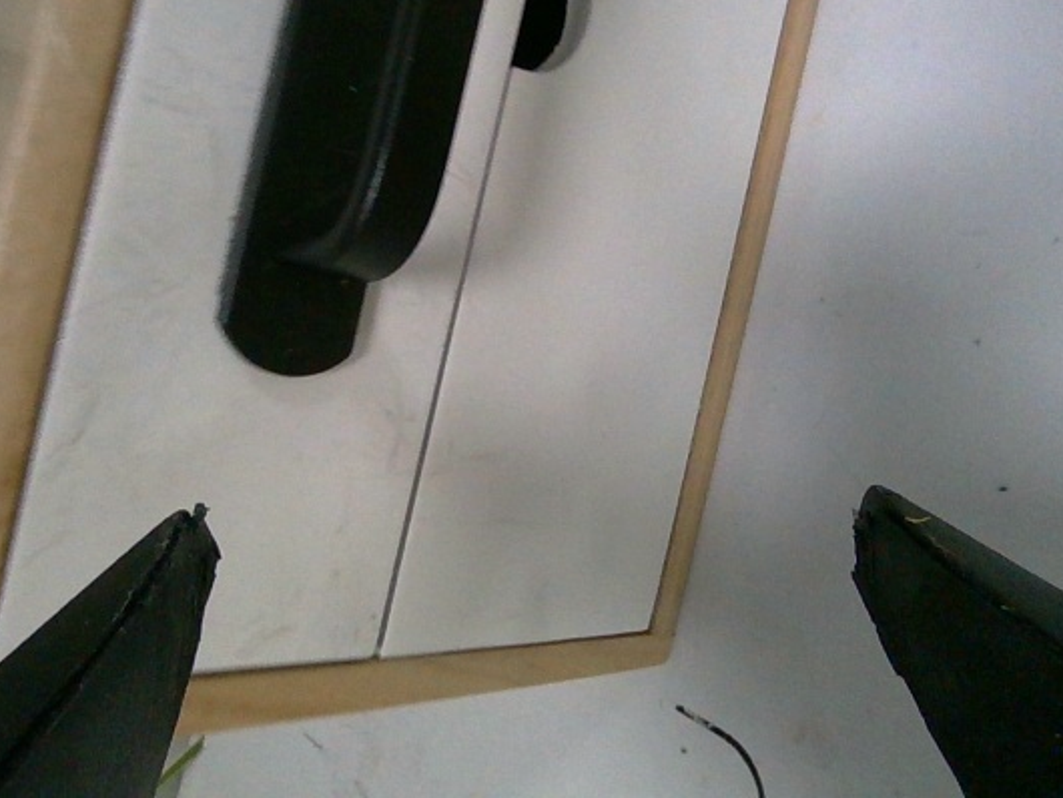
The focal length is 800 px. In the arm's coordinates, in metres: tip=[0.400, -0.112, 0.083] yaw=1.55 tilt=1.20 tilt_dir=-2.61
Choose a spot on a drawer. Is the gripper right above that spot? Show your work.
Drawer: at (247, 460)
Spot straight below the gripper: (984, 577)
Error right in the picture ≈ -0.064 m
Error up in the picture ≈ 0.015 m
Picture right, in the arm's axes = (cos(yaw), sin(yaw)) = (cos(1.55), sin(1.55)) = (0.021, 1.000)
Picture up, in the arm's axes = (-sin(yaw), cos(yaw)) = (-1.000, 0.021)
Move = error right × picture right + error up × picture up = -0.064 × (0.021, 1.000) + 0.015 × (-1.000, 0.021) = (-0.016, -0.064) m
New position = tip + move = (0.400, -0.112) + (-0.016, -0.064) = (0.384, -0.176) m
Length of the move = √((-0.016)² + (-0.064)²) = 0.066 m
Lined up (within 0.02 m)? 0.066 ≥ 0.02, so no
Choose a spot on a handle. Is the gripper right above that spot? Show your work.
Handle: at (368, 77)
Spot straight below the gripper: (984, 577)
Error right in the picture ≈ -0.015 m
Error up in the picture ≈ 0.068 m
Picture right, in the arm's axes = (cos(yaw), sin(yaw)) = (cos(1.55), sin(1.55)) = (0.021, 1.000)
Picture up, in the arm's axes = (-sin(yaw), cos(yaw)) = (-1.000, 0.021)
Move = error right × picture right + error up × picture up = -0.015 × (0.021, 1.000) + 0.068 × (-1.000, 0.021) = (-0.068, -0.014) m
New position = tip + move = (0.400, -0.112) + (-0.068, -0.014) = (0.332, -0.126) m
Length of the move = √((-0.068)² + (-0.014)²) = 0.069 m
Lined up (within 0.02 m)? 0.069 ≥ 0.02, so no
